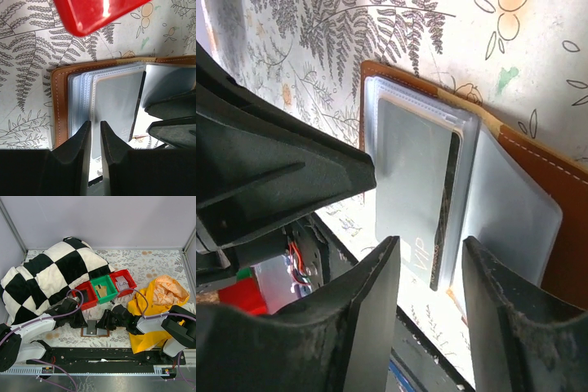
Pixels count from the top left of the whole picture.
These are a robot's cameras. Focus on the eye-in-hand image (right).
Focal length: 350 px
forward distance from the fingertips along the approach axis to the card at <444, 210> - 1.9 cm
